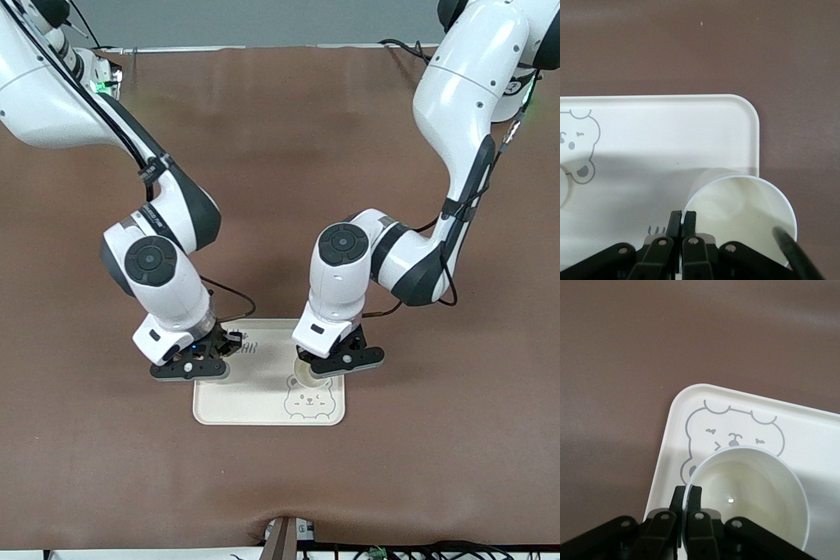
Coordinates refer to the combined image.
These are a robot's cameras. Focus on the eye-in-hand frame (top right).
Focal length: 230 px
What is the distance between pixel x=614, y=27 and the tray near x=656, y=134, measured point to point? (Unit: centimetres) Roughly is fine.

15 cm.

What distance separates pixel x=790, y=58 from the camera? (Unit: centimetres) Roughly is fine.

25 cm.

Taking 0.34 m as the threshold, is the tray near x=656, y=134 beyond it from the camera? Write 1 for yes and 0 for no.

0

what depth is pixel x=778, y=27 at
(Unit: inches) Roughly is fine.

10 in.

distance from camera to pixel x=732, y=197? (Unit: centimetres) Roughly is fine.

23 cm.

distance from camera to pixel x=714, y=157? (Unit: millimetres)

252 mm.

